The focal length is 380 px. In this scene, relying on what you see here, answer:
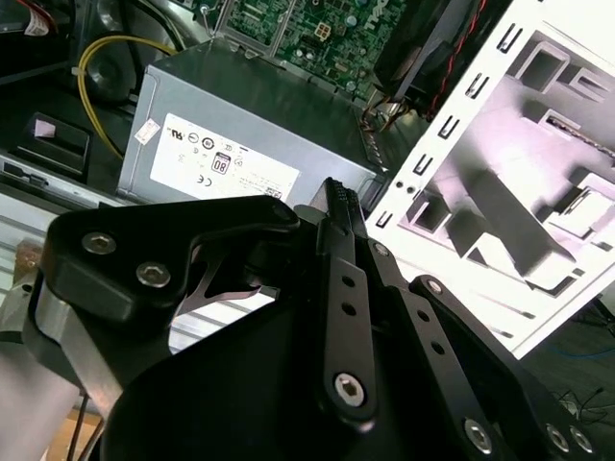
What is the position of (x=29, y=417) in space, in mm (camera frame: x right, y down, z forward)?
(-278, 190, 377)

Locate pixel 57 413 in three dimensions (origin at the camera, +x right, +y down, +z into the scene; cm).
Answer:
(-26.1, 19.4, 39.3)

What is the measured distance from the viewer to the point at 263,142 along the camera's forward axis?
0.208 m

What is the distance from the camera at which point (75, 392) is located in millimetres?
404

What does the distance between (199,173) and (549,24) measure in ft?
0.964

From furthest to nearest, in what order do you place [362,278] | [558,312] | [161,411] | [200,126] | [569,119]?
[558,312] > [569,119] > [200,126] > [362,278] > [161,411]

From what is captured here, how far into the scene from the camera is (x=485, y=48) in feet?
0.543

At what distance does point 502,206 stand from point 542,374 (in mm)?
1878

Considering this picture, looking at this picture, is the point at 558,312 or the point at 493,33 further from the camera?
the point at 558,312

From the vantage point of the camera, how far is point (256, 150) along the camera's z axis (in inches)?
8.27

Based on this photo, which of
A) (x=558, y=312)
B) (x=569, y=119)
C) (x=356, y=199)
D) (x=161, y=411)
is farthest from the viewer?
(x=558, y=312)

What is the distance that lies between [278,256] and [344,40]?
0.253 metres

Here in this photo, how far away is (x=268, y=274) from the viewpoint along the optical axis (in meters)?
0.112

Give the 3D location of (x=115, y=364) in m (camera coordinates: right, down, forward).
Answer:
(-0.034, 0.024, 0.067)

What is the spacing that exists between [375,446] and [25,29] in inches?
12.79

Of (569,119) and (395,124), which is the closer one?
(395,124)

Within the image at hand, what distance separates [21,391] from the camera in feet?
1.249

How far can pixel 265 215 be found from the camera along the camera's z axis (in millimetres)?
112

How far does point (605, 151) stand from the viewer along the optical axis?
1.098 feet

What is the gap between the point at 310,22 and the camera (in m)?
0.299

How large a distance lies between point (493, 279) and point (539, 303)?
7.7 cm

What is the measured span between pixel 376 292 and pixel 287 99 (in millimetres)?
184
